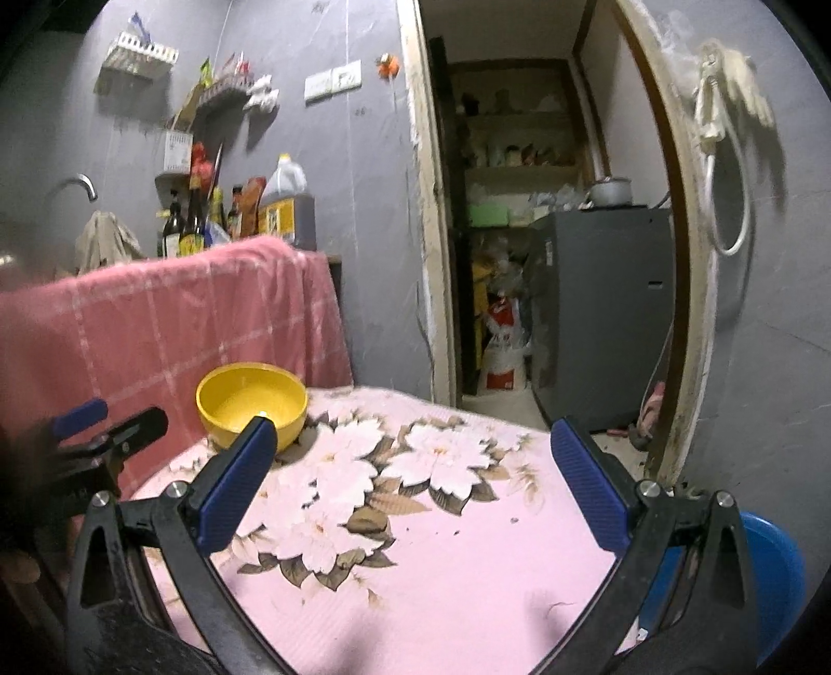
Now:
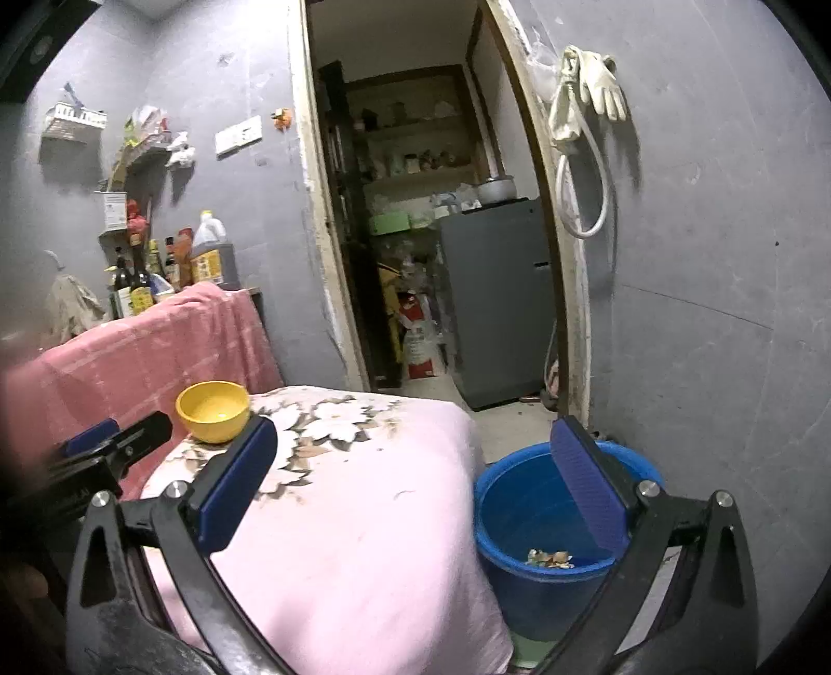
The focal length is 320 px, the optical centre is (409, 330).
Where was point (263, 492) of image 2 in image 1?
[309, 570]
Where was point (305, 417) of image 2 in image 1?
[390, 443]
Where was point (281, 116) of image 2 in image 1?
[387, 62]
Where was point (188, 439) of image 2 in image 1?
[205, 443]
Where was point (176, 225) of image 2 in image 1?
[247, 174]
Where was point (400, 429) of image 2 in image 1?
[542, 487]
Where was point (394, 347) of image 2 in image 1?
[476, 351]
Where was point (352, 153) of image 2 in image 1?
[455, 133]
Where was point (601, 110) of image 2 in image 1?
[753, 112]
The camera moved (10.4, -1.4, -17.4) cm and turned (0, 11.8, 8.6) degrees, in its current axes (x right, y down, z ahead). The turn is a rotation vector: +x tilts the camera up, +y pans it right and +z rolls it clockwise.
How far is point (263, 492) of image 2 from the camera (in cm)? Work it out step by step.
In image 1: (309, 570)
Lens distortion: too large to triangulate
Estimated depth ≈ 34.3 cm
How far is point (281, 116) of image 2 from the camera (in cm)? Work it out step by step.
In image 1: (387, 62)
Lens distortion: too large to triangulate
Estimated depth ≈ 73.6 cm
